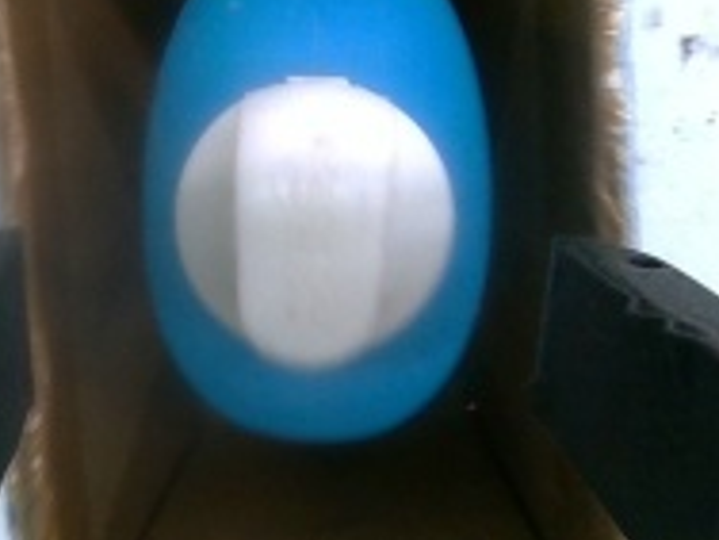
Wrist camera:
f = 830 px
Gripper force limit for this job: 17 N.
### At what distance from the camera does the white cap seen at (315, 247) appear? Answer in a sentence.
The camera is separated from the white cap seen at (315, 247) by 4.0 in.

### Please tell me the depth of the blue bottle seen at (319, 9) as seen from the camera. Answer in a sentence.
In camera coordinates, the blue bottle seen at (319, 9) has a depth of 4.8 in.

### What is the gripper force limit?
17 N

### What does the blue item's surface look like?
It looks smooth and plain.

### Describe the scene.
A blue, rounded container with a round white cap sits inside a brown box that looks like cardboard. Dark gripper parts show at the left and right edges. The image is somewhat blurry, with a bright, speckled surface outside the box on the right.

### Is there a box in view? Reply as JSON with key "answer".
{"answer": "yes"}

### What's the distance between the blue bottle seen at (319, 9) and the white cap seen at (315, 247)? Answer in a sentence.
The blue bottle seen at (319, 9) and the white cap seen at (315, 247) sit about 1.6 in from each other.

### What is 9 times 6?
54

